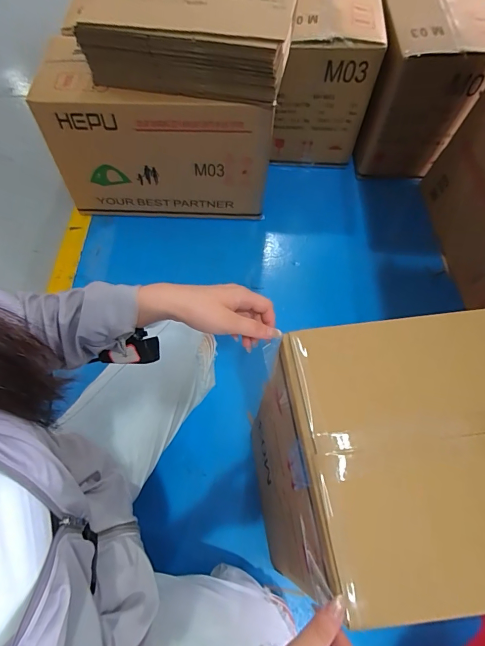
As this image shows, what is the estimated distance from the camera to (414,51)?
3.214 feet

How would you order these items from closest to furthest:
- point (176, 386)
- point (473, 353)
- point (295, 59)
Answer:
point (473, 353)
point (176, 386)
point (295, 59)

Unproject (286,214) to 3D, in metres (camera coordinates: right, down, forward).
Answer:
(0.131, -0.337, 1.197)

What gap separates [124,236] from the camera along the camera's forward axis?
117.7cm

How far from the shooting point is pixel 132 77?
83.9 centimetres

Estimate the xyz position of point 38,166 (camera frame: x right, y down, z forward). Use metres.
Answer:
(-0.941, -0.717, 1.667)

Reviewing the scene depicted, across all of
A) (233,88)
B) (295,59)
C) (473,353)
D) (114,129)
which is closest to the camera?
(473,353)

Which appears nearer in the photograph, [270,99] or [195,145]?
[270,99]

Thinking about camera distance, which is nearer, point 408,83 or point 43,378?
point 43,378

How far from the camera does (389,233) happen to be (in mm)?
1176

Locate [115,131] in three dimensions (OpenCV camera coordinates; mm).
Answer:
(-318, -473, 916)

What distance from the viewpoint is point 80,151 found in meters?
0.965

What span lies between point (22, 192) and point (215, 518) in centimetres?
169.6

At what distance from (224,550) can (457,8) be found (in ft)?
4.842

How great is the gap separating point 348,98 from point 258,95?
15.21 inches

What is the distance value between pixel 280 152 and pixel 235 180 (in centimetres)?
29.0

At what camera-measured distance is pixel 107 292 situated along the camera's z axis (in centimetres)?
40.8

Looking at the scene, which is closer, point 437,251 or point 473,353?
point 473,353

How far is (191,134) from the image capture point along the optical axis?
927 mm

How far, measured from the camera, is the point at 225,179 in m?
1.046

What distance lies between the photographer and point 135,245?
3.899 feet

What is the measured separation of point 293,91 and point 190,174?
14.50 inches

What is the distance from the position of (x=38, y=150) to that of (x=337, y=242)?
139.6 centimetres
